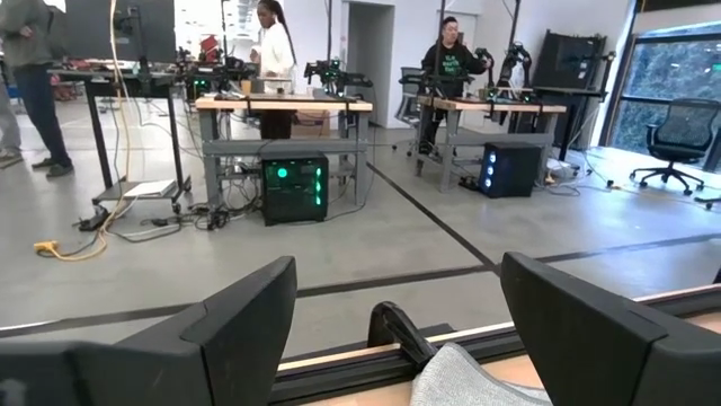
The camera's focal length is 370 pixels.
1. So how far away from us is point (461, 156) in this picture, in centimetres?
Approx. 374.6 cm.
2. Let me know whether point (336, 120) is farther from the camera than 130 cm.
Yes.
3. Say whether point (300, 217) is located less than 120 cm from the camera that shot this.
No.
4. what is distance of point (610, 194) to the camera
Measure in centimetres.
Approx. 352.2 cm.
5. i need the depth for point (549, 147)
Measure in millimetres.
Approx. 3281 mm.
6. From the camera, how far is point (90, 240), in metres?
Approx. 2.173 m.
